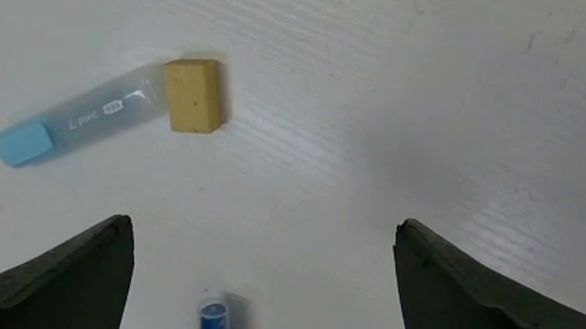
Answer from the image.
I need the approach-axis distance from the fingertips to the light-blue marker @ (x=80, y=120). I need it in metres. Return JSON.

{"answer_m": 0.113}

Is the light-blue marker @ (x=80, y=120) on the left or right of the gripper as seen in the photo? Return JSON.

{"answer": "left"}

